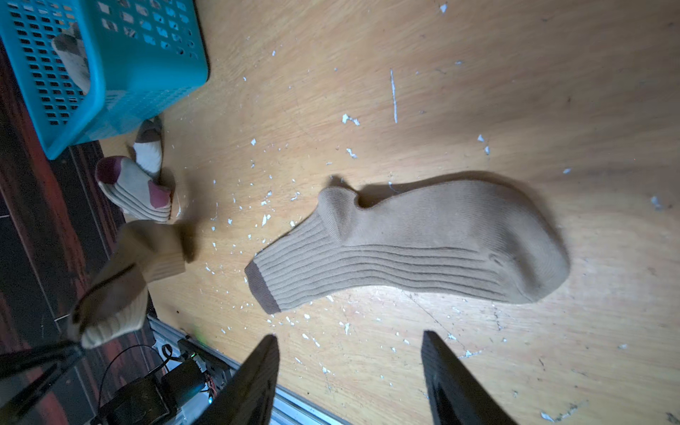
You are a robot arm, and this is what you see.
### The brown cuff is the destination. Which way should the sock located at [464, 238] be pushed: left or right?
left

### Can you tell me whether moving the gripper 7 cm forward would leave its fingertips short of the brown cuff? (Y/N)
Y

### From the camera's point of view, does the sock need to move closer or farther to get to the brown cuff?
farther

